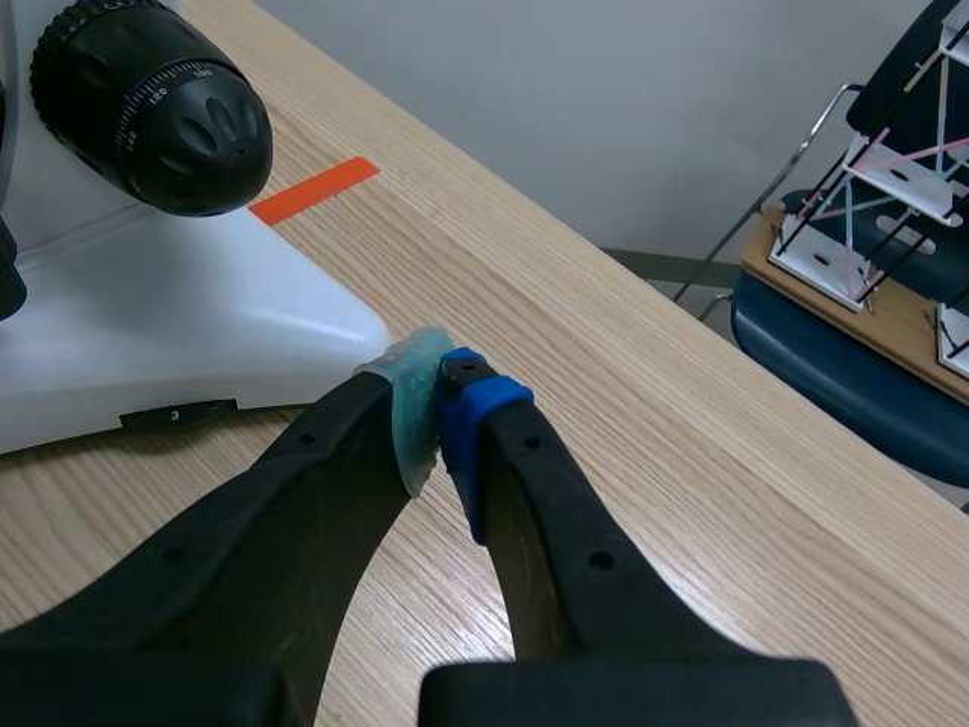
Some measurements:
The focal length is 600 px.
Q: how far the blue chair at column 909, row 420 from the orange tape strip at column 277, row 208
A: Approx. 0.873 m
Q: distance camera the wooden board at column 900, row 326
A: Approx. 0.900 m
